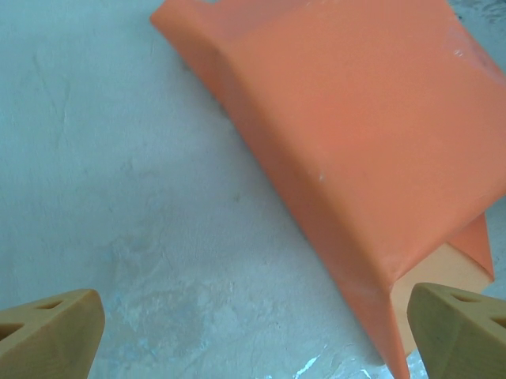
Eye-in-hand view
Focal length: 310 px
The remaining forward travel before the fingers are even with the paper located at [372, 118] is 4 in.
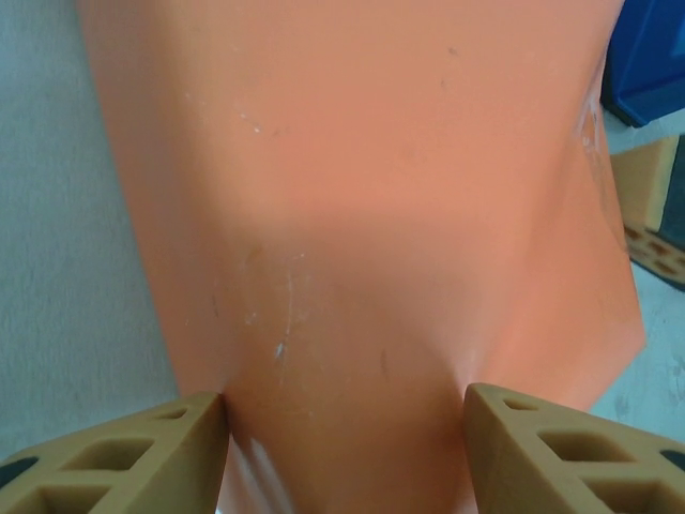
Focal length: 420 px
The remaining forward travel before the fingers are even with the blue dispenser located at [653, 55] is 10 in.
